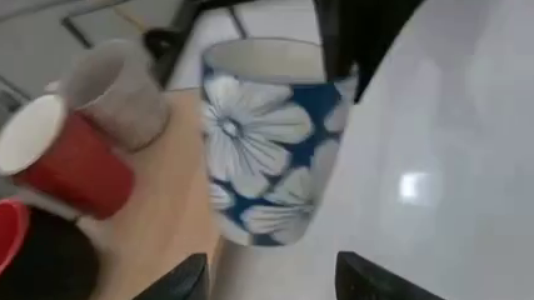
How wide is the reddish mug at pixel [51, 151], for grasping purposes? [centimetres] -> 8.1
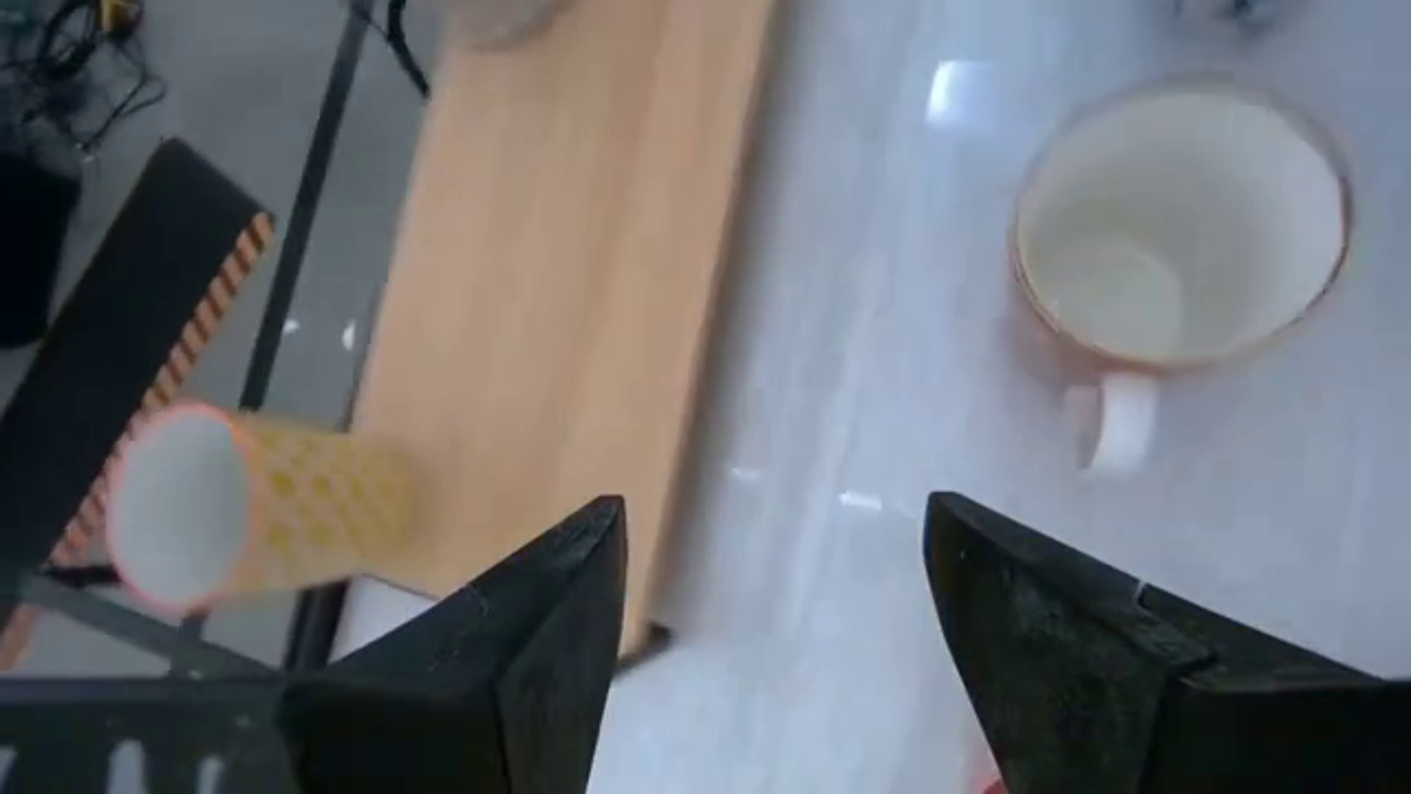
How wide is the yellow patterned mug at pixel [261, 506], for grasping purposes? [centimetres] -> 6.8
